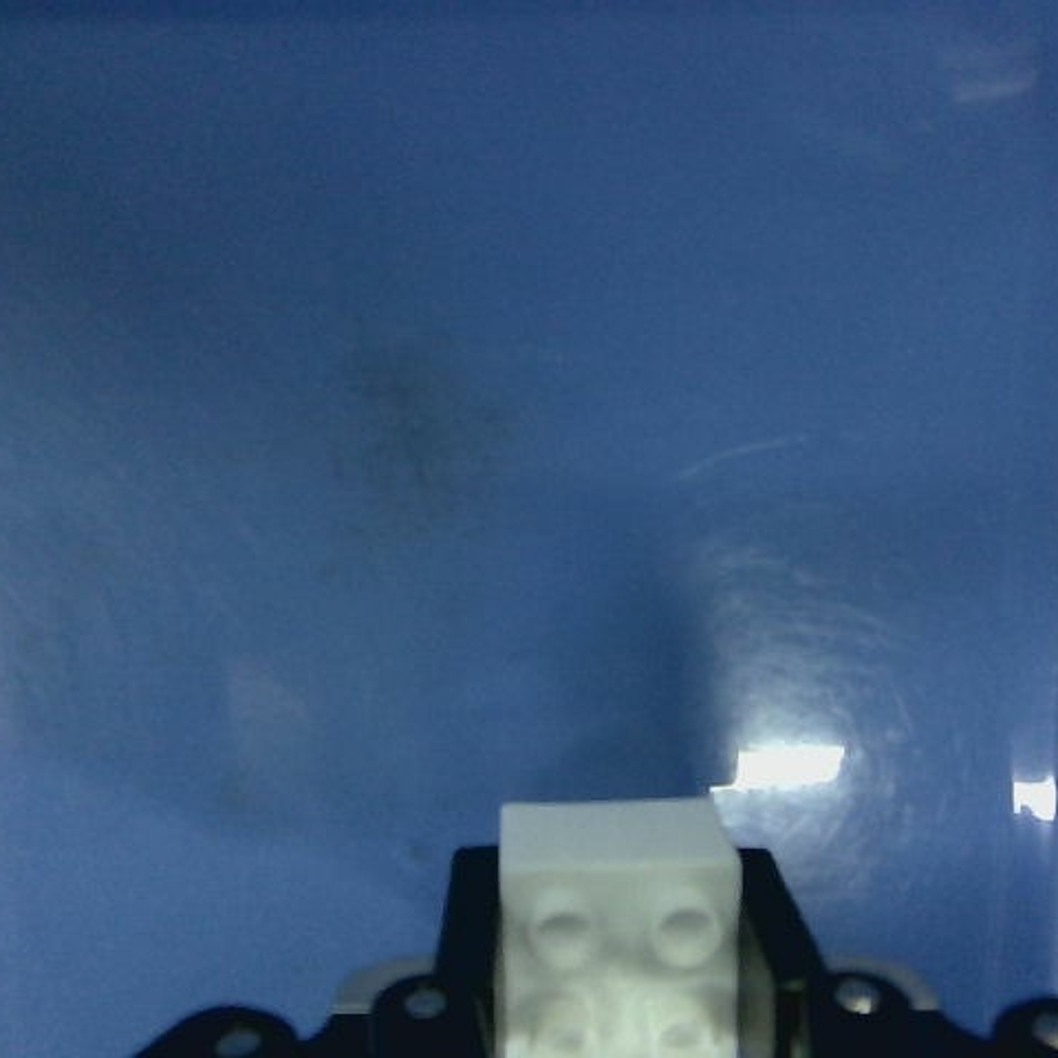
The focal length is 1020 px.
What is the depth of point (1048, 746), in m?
0.17
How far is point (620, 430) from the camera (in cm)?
15.3
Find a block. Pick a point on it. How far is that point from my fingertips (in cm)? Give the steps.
Where the fingertips would meet: pixel (622, 899), depth ≈ 16.0 cm
Block: pixel (618, 891), depth ≈ 13.7 cm
Forward = object depth - fingertip depth = 13.7 - 16.0 = -2.3 cm
Right of the fingertips ≈ -0.2 cm
Down from the fingertips ≈ -1.0 cm
Distance = √(forward² + right² + down²) = √((-2.3)² + (-0.2)² + (-1.0)²) = 2.5 cm
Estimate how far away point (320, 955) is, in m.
0.16
